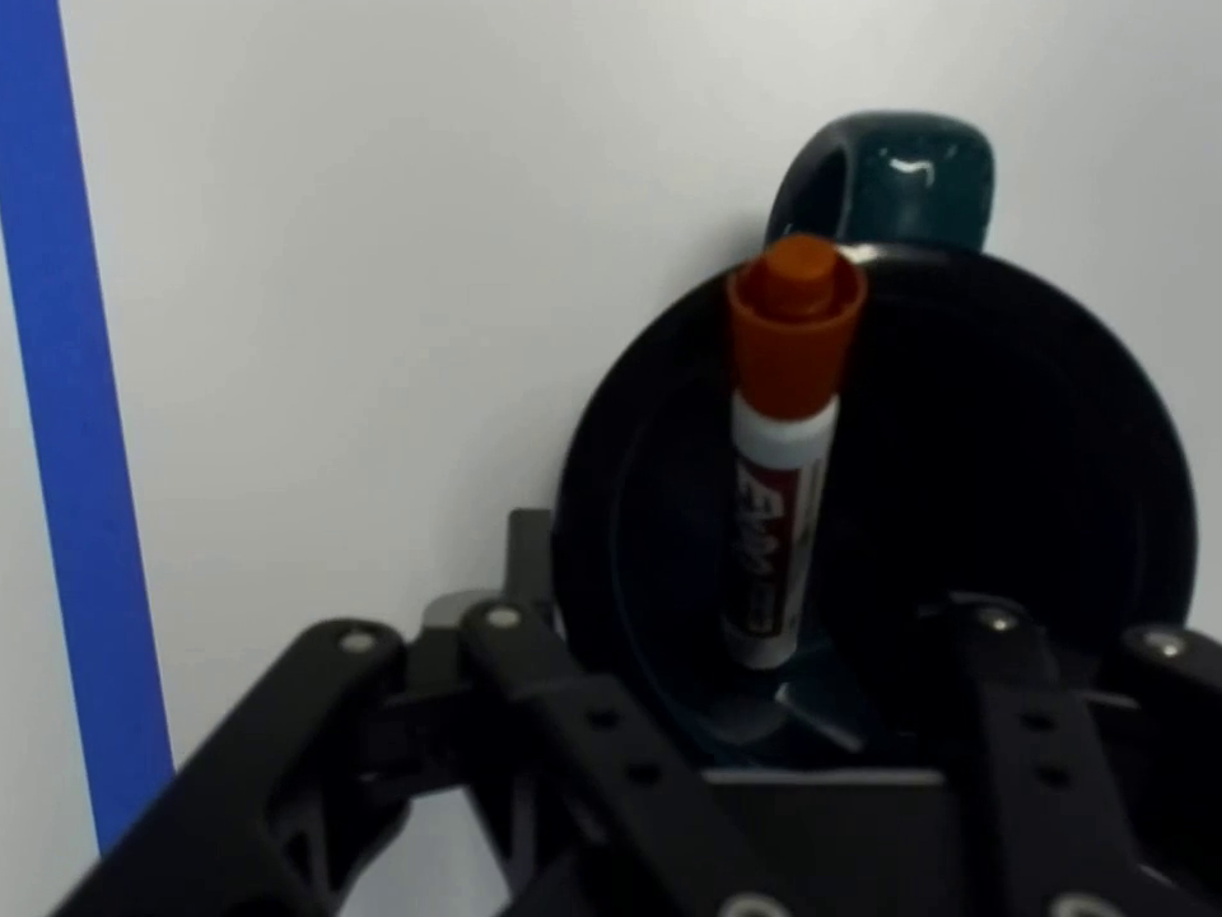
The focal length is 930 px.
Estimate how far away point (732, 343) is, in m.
0.145
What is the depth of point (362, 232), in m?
0.241
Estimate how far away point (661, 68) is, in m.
0.236
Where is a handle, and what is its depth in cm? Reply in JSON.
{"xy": [917, 192], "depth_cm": 16.4}
